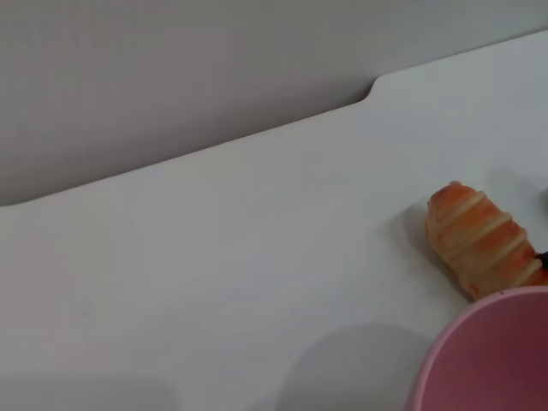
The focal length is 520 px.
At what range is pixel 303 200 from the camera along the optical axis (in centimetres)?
37.2

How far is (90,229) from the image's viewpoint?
0.315 m

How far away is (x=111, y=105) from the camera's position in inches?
13.29

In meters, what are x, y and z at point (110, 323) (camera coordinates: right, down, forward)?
(-0.083, 0.061, 0.278)

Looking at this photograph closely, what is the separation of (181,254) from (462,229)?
183 mm

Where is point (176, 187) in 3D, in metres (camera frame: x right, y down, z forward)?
(-0.062, -0.014, 0.354)

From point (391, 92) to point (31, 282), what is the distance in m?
0.357

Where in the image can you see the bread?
[479, 241]

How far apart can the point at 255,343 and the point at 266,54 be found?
21.7 centimetres

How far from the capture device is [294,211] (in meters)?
0.363

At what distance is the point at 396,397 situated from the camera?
0.941 feet

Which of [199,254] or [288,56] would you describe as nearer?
[199,254]

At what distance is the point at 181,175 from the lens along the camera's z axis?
36.2 centimetres

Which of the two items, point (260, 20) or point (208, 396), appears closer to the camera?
point (208, 396)

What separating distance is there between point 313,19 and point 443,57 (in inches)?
9.06

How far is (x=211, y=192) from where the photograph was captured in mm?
357

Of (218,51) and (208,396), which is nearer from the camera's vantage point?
(208,396)

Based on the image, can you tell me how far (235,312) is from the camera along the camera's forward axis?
0.299 metres
